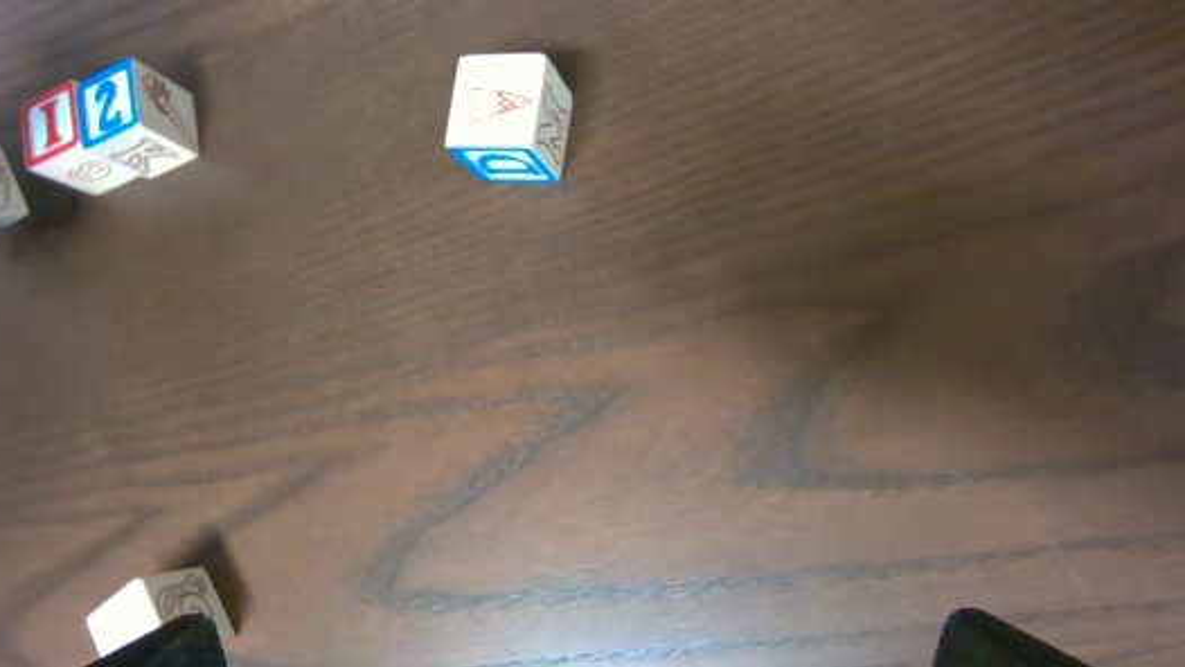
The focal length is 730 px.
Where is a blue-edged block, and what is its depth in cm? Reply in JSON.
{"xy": [499, 165], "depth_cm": 23.8}
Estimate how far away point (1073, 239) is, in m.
0.20
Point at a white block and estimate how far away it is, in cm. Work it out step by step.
Position in the image: (510, 120)
Edge pixels: (504, 182), (513, 54)
Size in pixels = sqrt((513 - 504)**2 + (182 - 54)**2) = 128 px
Real size ~ 3.9 cm
Depth = focal length * real size / size in pixels = 730 * 3.9 / 128 = 22.2 cm
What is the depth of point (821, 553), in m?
0.21
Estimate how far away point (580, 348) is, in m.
0.24
